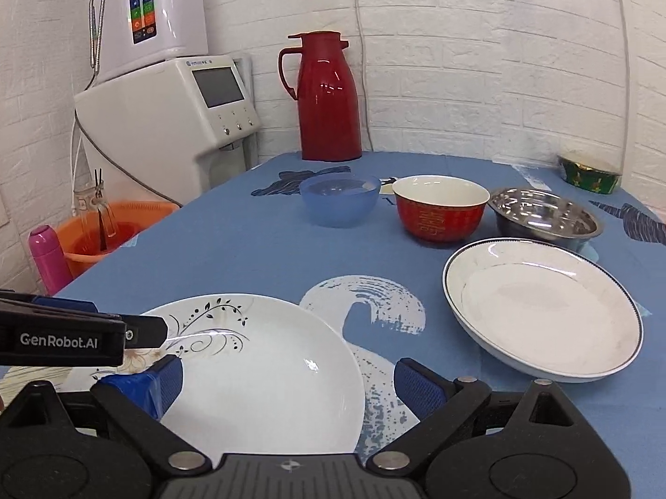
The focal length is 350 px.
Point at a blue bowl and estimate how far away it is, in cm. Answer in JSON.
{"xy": [337, 198], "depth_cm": 37.4}
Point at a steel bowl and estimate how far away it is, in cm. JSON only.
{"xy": [526, 213], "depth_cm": 33.6}
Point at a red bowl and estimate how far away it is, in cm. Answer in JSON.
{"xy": [438, 208], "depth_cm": 30.4}
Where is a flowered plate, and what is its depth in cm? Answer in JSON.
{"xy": [272, 381], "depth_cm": 20.5}
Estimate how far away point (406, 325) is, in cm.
24.8
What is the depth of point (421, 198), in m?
0.383
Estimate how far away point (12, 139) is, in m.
0.652
